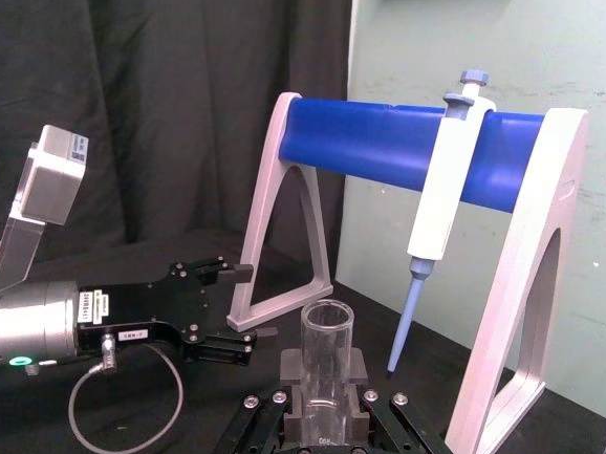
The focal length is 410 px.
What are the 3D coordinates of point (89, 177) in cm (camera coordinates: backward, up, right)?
(-68.0, 8.3, -35.9)

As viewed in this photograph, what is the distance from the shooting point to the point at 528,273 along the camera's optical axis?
0.279m

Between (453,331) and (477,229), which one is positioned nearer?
(477,229)

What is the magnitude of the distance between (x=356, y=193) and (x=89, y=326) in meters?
0.768

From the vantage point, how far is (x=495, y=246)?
0.769 meters

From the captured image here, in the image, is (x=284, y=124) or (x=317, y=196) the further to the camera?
(x=317, y=196)

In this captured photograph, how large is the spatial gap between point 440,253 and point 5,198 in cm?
63.9

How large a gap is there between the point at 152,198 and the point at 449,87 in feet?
1.934

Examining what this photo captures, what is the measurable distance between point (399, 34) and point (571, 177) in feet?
2.030

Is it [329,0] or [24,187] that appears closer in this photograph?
[24,187]

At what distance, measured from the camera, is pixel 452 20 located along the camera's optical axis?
0.730 meters

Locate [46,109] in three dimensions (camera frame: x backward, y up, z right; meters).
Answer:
(-0.608, 0.178, -0.387)

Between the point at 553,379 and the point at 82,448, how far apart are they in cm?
77.1

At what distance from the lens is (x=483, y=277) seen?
0.802 meters

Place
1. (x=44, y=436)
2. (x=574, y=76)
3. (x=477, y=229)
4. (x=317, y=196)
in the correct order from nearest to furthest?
(x=44, y=436)
(x=317, y=196)
(x=574, y=76)
(x=477, y=229)

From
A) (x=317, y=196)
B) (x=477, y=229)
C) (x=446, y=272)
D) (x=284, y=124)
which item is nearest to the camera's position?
(x=284, y=124)

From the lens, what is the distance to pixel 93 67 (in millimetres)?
629

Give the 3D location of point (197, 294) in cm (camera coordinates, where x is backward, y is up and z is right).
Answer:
(-35.3, -5.8, -9.1)

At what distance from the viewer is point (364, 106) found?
39.3cm

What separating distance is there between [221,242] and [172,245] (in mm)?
92

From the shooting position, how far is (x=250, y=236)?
50.0cm

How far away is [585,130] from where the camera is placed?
28.1cm

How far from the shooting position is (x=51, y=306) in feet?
0.948
